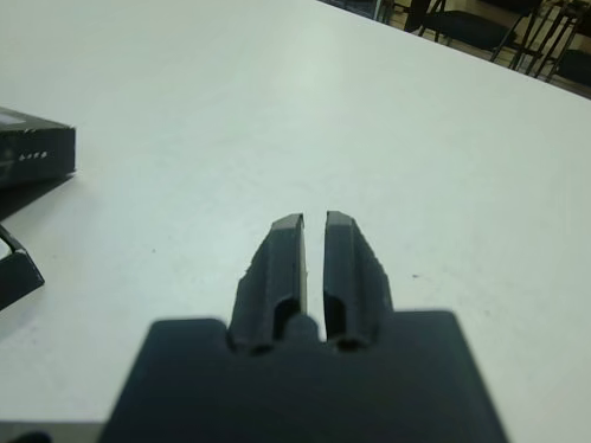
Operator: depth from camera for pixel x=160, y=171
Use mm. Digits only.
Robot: 224
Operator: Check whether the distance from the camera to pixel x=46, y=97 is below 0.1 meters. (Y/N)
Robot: N
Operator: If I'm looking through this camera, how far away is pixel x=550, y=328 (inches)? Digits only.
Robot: 6.6
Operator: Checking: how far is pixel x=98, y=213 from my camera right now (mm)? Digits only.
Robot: 191
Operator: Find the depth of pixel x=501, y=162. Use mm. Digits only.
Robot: 284
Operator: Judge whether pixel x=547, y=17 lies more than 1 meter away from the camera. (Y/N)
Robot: Y
